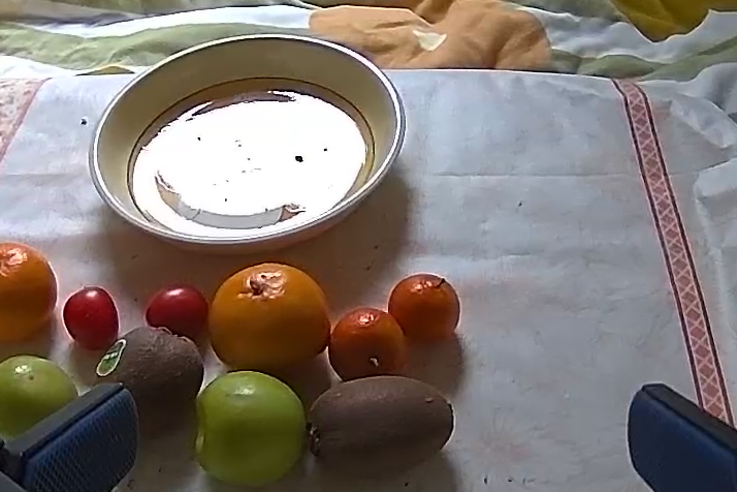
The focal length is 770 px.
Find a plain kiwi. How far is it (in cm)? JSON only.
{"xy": [382, 422], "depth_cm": 33.8}
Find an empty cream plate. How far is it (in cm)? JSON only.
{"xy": [248, 60], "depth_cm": 54.8}
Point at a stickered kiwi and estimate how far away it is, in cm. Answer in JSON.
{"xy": [160, 365], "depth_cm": 35.3}
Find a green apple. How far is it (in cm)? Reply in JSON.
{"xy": [26, 396], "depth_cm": 33.3}
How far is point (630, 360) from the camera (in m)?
0.393
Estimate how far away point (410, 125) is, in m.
0.528
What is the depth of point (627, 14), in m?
0.928
